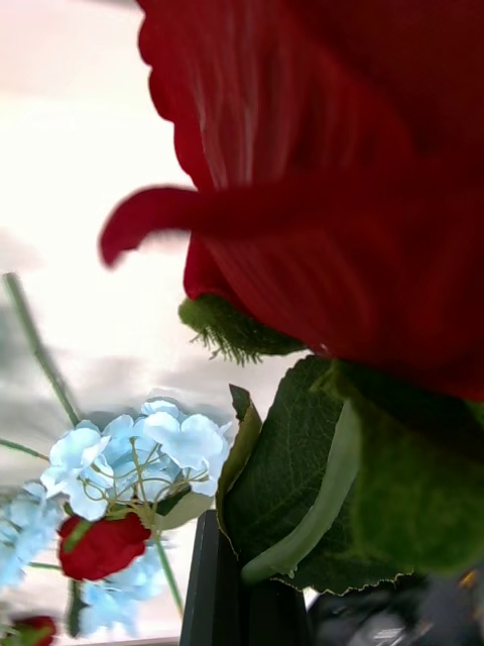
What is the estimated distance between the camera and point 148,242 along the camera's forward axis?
0.824ft

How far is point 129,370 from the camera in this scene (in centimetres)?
31.5

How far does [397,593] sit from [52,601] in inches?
95.15

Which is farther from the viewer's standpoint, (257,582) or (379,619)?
(379,619)

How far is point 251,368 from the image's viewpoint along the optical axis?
0.324 meters

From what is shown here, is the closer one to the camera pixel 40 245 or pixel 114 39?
pixel 114 39

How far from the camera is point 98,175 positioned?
22.3 centimetres

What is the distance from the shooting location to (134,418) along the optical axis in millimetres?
349

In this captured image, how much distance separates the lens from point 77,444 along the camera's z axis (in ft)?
1.004

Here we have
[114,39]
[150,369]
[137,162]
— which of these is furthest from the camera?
[150,369]

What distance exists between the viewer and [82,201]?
0.760ft

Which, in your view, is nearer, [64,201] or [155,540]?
[64,201]

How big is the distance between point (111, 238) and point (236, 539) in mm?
198

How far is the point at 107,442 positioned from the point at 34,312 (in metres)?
0.107

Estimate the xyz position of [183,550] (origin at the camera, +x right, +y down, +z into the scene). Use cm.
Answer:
(-7.0, 29.4, 51.1)

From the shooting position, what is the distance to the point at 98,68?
7.60 inches

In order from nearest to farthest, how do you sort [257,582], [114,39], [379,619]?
1. [257,582]
2. [114,39]
3. [379,619]

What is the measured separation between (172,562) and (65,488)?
292mm

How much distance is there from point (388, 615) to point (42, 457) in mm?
2902

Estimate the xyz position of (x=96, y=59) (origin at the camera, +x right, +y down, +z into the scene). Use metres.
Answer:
(-0.068, -0.129, 0.191)

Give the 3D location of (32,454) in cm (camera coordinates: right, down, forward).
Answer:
(-19.0, 12.2, 36.7)

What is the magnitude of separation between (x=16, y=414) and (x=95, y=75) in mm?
272

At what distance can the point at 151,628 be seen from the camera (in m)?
0.686
